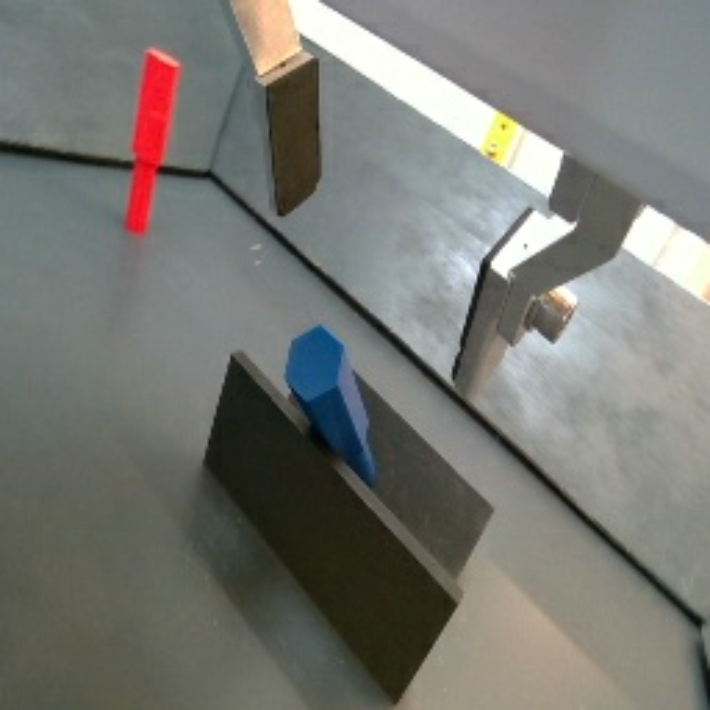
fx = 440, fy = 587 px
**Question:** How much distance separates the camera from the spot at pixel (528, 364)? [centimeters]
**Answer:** 38.5 cm

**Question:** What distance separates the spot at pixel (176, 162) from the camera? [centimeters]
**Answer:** 45.3 cm

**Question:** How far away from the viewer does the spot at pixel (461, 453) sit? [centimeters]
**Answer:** 33.2 cm

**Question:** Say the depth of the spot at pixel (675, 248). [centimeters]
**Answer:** 44.0 cm

